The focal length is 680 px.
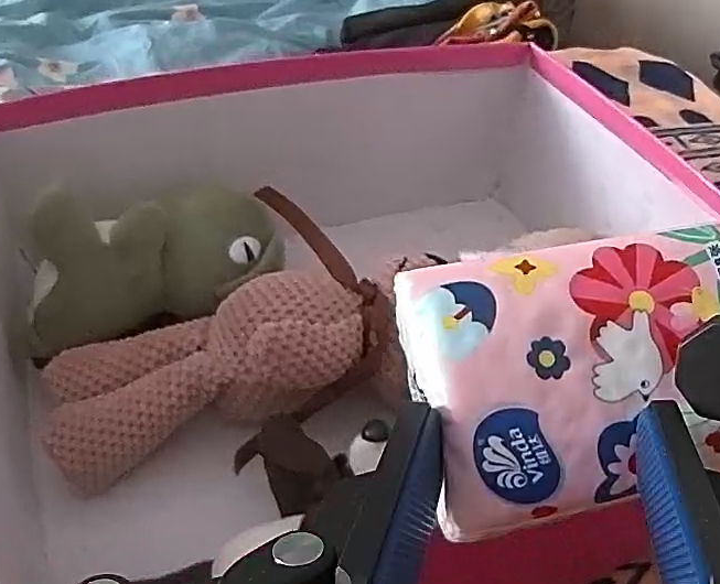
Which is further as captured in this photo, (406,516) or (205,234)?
(205,234)

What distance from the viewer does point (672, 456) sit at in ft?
0.301

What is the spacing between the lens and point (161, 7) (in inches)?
37.52

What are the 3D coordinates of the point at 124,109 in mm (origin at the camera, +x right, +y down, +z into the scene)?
(-111, -78, 288)

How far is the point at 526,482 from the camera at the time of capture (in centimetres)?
11.7

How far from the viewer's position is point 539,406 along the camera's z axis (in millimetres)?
119

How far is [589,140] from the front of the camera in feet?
1.009

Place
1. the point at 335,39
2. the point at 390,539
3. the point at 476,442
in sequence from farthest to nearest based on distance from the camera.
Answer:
the point at 335,39 > the point at 476,442 > the point at 390,539

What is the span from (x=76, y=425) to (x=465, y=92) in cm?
24.7

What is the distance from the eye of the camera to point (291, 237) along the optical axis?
0.312m

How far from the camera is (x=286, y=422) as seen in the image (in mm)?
233

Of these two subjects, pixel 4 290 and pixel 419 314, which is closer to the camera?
pixel 419 314

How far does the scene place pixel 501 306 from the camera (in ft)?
0.402

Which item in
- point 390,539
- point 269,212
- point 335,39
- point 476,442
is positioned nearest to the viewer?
point 390,539

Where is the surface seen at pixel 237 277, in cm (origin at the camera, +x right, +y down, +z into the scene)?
(-5.2, -0.6, 28.3)

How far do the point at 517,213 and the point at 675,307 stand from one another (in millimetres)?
266

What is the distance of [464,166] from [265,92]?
0.417 feet

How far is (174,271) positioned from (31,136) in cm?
9.5

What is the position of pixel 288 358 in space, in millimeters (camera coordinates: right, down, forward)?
(-25, 22, 227)

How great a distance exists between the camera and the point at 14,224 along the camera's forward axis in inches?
11.69

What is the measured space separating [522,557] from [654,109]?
473 mm

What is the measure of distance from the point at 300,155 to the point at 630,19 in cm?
214.5

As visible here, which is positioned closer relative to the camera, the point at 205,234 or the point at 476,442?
the point at 476,442
